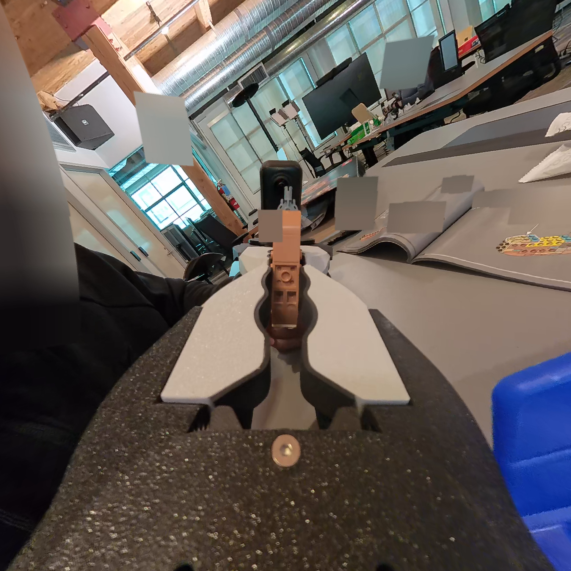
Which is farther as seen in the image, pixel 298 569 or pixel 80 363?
pixel 80 363

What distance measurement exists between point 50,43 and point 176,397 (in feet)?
12.697

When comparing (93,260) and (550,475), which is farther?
(93,260)

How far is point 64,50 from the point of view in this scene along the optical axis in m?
2.499

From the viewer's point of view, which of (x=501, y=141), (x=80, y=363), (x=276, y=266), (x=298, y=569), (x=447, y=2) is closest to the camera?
(x=298, y=569)

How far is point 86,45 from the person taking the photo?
2297mm

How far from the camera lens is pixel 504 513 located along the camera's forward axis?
1.77 inches

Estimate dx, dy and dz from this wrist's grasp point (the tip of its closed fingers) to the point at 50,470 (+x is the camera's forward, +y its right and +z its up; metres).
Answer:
(0.022, -0.162, -0.138)

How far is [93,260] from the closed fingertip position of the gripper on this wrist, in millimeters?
290

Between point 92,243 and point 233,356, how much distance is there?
135.13 inches

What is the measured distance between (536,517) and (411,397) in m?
0.054

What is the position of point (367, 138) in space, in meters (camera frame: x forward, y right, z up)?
(3.024, 1.038, 1.860)

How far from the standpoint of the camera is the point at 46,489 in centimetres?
16.0

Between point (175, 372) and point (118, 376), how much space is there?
0.230 meters

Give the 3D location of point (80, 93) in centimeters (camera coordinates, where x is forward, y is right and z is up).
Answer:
(311.1, -266.3, 248.9)

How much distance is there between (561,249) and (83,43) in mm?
3914

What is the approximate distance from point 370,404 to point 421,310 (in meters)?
0.188

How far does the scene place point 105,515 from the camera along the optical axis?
0.041 metres

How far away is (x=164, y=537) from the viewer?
0.039 metres

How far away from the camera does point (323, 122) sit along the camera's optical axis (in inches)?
195.43

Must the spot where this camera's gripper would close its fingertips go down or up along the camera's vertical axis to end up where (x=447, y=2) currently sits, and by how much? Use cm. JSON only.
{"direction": "up", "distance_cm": 572.8}

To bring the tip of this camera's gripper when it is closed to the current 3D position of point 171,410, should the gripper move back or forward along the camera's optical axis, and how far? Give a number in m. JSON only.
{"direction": "back", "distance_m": 0.084}

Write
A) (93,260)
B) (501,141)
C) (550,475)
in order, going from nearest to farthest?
(550,475)
(93,260)
(501,141)

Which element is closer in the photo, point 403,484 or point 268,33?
point 403,484

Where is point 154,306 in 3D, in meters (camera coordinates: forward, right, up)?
(0.357, -0.195, -0.031)

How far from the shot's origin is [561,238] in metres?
0.192

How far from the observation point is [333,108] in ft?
15.807
